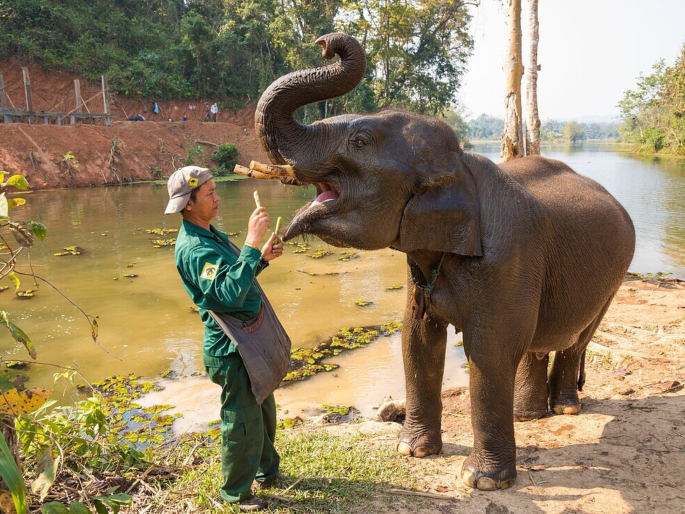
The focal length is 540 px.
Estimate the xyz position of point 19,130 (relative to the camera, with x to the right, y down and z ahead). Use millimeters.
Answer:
(-14417, -5676, 24389)

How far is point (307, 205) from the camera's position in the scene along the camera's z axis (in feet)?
8.97

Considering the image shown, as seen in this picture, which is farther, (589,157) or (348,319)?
(589,157)

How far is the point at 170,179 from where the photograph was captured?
2.79m

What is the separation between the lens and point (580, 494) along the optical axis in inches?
124

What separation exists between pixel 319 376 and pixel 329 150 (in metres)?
3.71

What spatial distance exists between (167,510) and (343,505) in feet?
3.14

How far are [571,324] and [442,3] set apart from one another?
33.3m

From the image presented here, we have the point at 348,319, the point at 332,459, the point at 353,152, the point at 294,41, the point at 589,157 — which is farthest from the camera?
the point at 589,157

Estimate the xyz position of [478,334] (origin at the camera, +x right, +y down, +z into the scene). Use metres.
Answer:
(0.77, 0.44, 3.06)

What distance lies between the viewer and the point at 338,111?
119 ft

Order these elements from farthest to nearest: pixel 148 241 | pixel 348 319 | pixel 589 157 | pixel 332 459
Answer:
pixel 589 157
pixel 148 241
pixel 348 319
pixel 332 459

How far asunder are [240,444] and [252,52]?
42.4 meters

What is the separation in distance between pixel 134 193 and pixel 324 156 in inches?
854

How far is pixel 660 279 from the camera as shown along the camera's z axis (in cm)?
928

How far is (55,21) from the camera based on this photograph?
34032 mm

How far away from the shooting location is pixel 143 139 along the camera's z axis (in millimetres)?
29825

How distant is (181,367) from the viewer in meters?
6.15

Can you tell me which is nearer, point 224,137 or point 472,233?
point 472,233

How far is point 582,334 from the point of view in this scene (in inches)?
171

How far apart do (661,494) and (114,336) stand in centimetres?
620

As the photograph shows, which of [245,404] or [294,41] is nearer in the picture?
[245,404]

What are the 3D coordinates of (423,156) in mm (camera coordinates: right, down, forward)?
(422, -524, 2799)
